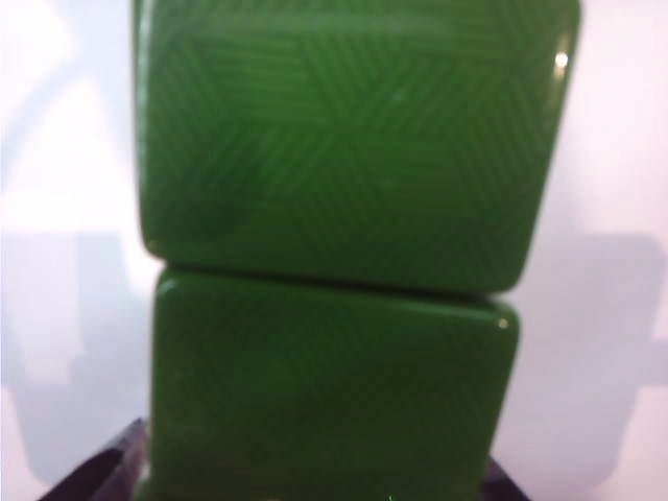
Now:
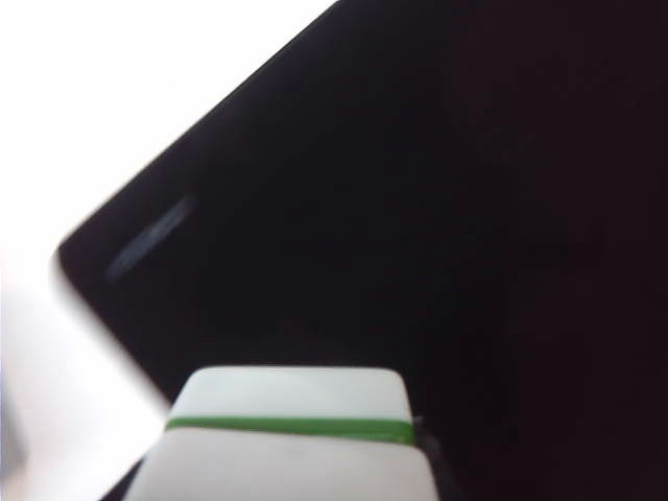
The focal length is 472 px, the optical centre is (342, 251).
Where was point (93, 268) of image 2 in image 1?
out of view
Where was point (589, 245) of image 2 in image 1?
out of view
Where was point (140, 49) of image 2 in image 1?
out of view
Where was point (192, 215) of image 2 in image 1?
out of view
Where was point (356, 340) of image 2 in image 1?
out of view
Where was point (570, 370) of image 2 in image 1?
out of view
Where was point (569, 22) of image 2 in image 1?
out of view
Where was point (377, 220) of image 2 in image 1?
out of view
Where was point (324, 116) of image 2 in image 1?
out of view
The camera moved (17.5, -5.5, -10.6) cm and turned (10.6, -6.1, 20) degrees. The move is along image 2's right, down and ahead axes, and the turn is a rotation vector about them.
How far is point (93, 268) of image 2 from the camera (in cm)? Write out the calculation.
Same point in image 1: out of view, so can't triangulate
Depth by eye: about 19.0 cm
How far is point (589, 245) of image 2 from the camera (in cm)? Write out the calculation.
Same point in image 1: out of view, so can't triangulate
Depth by eye: about 18.4 cm
